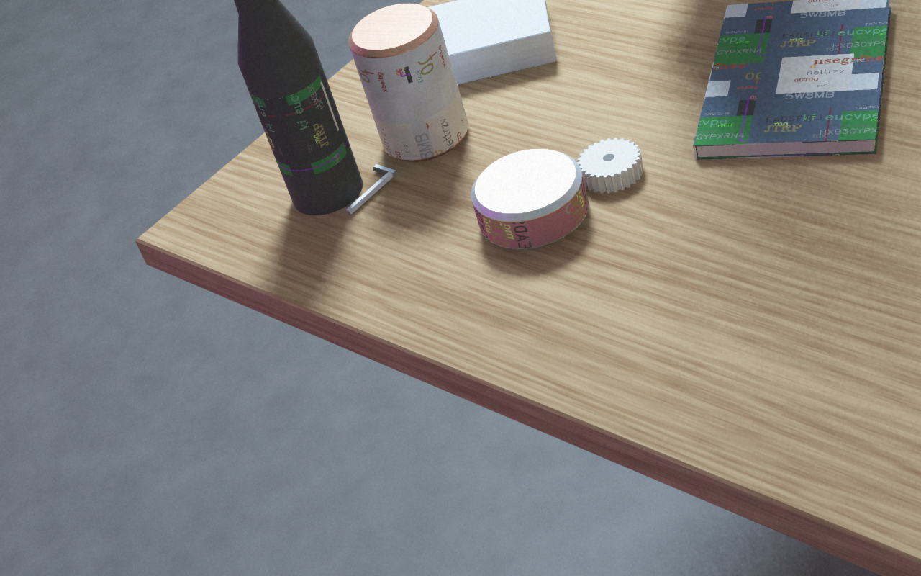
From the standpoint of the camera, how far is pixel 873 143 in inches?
43.59

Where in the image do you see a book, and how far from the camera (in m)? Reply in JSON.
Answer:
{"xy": [796, 80], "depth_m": 1.177}

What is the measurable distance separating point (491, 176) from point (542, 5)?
245 millimetres

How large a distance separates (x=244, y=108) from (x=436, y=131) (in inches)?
62.22

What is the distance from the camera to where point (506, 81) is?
1.300 m

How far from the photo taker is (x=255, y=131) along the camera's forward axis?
267.4cm

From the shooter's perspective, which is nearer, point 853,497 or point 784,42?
point 853,497

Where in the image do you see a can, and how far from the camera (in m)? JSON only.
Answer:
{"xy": [409, 81], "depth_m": 1.186}

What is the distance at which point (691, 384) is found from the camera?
97.8cm

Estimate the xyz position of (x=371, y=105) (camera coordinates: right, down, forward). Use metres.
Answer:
(-0.072, -0.148, 1.222)

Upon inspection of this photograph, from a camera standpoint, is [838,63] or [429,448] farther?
[429,448]

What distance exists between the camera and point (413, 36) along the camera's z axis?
117.6 cm

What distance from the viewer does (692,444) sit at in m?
0.939

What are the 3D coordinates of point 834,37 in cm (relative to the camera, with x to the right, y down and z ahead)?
(29.9, -20.1, 120.9)

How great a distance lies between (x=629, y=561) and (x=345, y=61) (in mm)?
1319

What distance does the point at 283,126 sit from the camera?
1162 millimetres

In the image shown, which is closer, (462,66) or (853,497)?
(853,497)

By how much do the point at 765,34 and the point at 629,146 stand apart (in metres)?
0.172

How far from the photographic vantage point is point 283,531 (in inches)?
76.14
